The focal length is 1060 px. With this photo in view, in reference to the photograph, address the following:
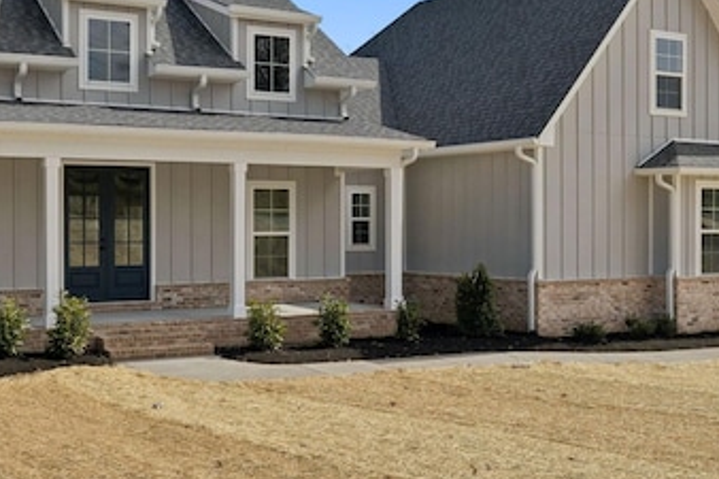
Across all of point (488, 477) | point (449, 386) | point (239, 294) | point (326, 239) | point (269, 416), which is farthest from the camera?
point (326, 239)

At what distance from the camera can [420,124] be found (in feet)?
71.6

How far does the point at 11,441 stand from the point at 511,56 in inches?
552

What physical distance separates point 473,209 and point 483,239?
2.02ft

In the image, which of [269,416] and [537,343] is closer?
[269,416]

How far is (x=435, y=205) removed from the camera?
20832 mm

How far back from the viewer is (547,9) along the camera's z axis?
2099 cm

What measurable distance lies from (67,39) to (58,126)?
2926 millimetres

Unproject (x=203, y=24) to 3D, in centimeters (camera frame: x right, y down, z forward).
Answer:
(-288, -396, 1920)

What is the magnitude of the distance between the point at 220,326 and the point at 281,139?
3089mm

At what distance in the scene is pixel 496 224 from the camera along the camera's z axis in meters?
19.5

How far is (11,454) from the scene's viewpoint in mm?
8998

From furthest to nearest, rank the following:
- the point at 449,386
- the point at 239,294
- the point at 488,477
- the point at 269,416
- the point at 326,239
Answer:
the point at 326,239 → the point at 239,294 → the point at 449,386 → the point at 269,416 → the point at 488,477

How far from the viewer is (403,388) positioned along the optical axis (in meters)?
13.3

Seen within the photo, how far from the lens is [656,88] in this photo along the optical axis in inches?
789

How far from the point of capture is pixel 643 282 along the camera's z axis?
65.2 ft

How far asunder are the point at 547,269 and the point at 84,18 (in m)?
9.01

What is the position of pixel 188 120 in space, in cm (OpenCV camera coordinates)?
(-277, -193, 1691)

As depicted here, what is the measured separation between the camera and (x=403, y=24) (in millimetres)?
25675

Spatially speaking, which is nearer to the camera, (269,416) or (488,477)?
(488,477)

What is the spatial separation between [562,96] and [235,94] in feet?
18.9

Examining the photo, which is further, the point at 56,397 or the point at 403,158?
the point at 403,158

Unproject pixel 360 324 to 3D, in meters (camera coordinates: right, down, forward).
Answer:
(0.01, 1.40, 17.60)
